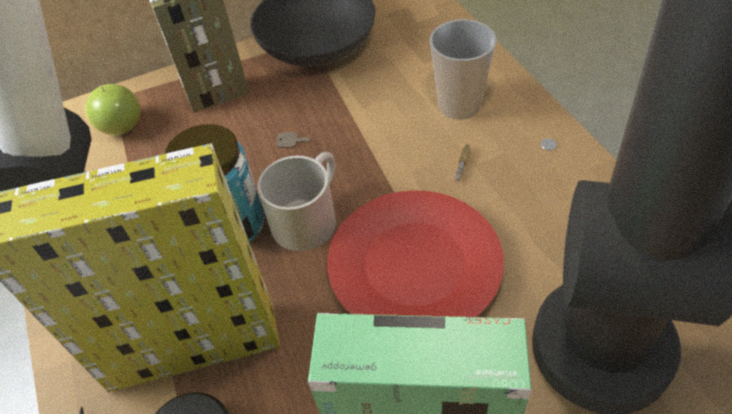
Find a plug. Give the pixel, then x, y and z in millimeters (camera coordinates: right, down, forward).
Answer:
(463, 161), at (126, -59, 844)

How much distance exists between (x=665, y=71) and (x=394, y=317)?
247 mm

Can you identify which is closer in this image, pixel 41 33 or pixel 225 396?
pixel 41 33

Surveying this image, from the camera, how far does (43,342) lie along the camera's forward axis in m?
0.733

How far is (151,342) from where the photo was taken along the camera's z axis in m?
0.636

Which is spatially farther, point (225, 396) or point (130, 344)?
point (225, 396)

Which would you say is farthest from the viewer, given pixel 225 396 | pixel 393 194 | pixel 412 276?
pixel 393 194

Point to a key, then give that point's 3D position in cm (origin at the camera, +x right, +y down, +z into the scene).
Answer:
(289, 140), at (-10.6, -9.2, 89.8)

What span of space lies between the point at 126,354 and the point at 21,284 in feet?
0.488

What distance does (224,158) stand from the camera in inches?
27.51

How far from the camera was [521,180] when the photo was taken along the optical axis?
2.712 ft

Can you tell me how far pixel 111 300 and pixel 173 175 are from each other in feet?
0.459

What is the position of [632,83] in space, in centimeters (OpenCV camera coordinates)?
(76.4, -35.6, 186.5)

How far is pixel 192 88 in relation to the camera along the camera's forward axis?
3.022 ft

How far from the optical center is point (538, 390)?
65.5 centimetres

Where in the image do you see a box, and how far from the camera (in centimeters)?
(138,267), 54.4 centimeters

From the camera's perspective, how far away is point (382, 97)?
943mm

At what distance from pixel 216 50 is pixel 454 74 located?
0.329m

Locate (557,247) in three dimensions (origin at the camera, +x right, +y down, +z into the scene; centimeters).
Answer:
(22.3, 4.8, 75.9)

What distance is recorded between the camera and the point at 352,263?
2.476ft

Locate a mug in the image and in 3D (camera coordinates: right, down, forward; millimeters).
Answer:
(298, 190), at (-85, -21, 815)
